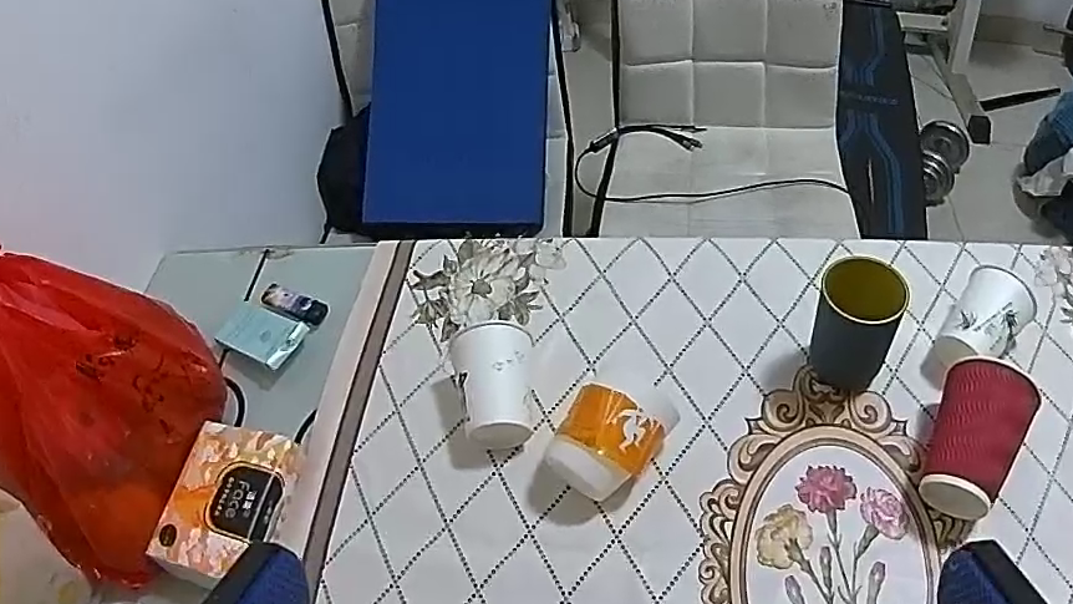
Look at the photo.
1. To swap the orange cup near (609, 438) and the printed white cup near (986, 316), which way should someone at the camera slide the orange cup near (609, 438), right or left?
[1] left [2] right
2
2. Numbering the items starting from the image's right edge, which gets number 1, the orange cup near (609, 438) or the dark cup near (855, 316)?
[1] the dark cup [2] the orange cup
1
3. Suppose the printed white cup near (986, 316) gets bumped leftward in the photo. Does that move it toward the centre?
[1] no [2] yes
2
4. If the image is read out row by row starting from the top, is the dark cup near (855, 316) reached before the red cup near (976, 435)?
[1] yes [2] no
1
